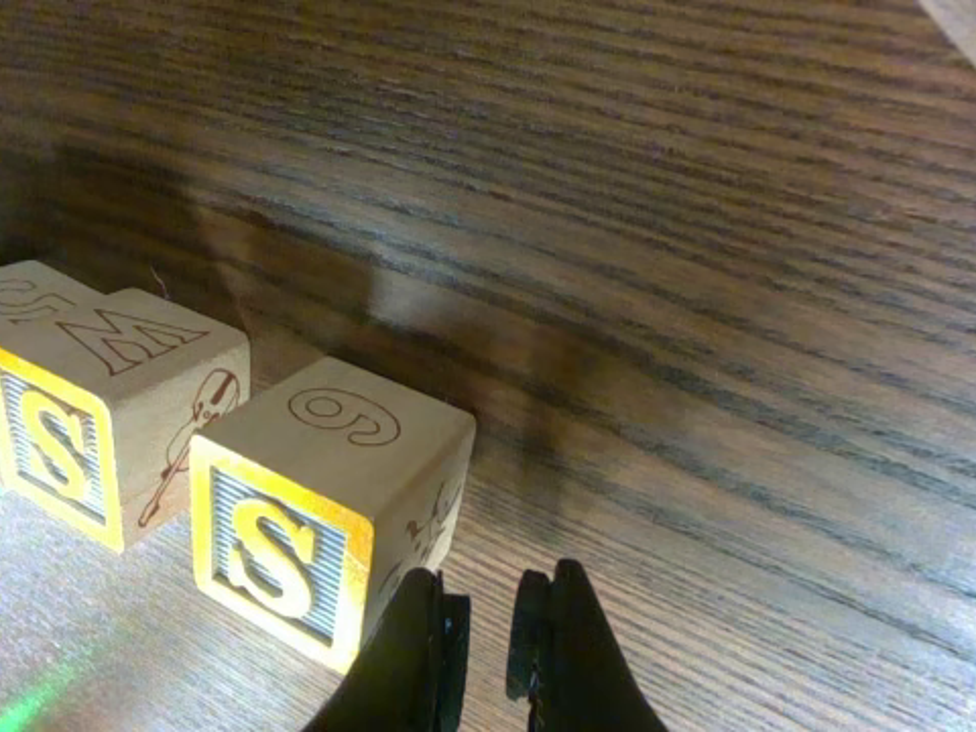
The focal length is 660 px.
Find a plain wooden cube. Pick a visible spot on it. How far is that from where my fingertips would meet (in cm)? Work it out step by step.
Where the fingertips would meet: at (450, 606), depth ≈ 9.5 cm
Plain wooden cube: at (328, 468), depth ≈ 8.7 cm
Forward = object depth - fingertip depth = 8.7 - 9.5 = -0.8 cm
Right of the fingertips ≈ -1.6 cm
Down from the fingertips ≈ -2.1 cm
Straight-line distance = sqrt(forward^2 + right^2 + down^2) = sqrt((-0.8)^2 + (-1.6)^2 + (-2.1)^2) = 2.8 cm
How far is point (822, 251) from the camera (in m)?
0.074
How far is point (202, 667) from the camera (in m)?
0.172
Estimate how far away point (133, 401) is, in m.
0.098
